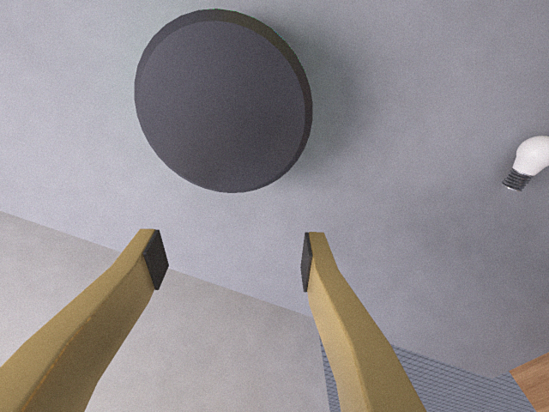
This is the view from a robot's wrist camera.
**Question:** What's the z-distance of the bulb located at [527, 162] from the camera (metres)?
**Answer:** 0.159 metres

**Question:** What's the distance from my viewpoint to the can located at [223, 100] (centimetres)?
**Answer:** 12.0 centimetres

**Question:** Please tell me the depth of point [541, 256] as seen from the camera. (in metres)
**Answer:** 0.220 metres

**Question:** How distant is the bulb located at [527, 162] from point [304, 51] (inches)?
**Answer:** 5.8 inches

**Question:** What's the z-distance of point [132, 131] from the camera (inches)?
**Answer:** 6.5 inches

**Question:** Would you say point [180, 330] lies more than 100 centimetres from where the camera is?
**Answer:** no

